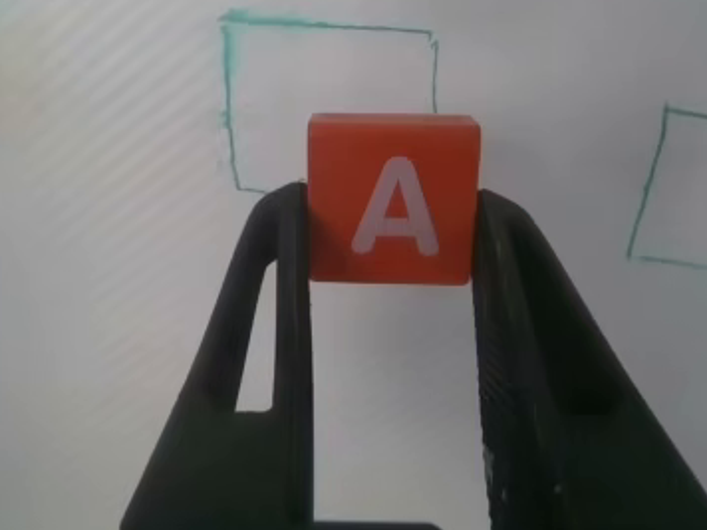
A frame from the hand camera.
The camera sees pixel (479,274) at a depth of 4.3 in.
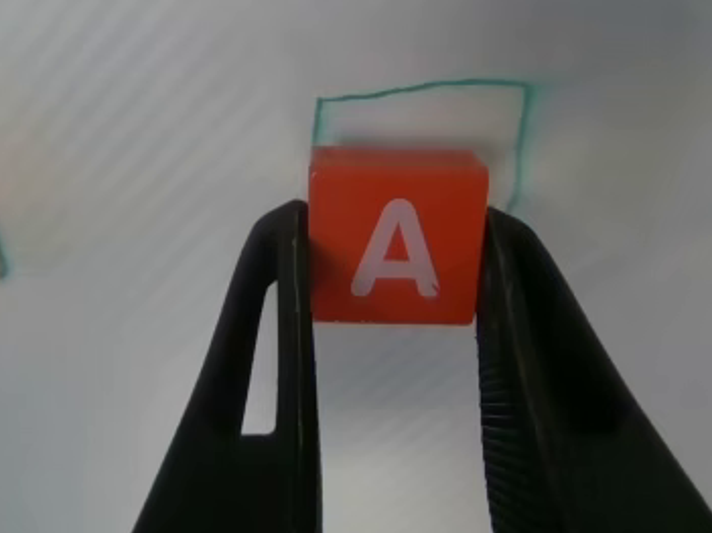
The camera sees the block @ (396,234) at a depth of 4.4 in.
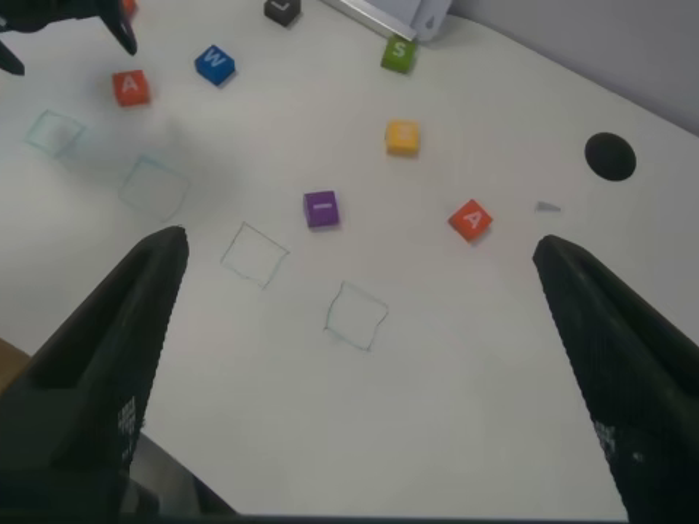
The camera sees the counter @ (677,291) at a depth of 19.6 in.
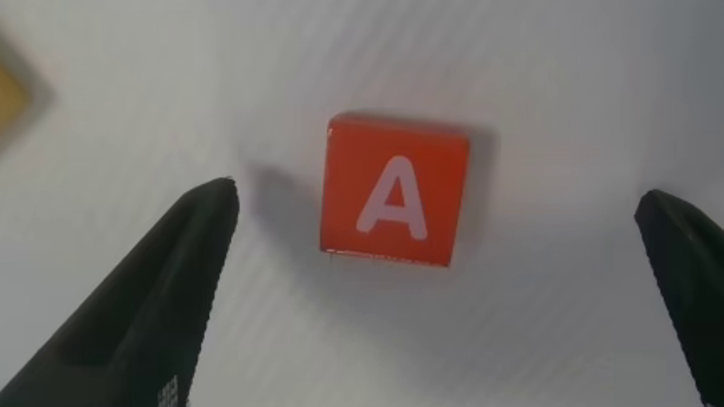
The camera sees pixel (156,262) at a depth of 3.9 in.
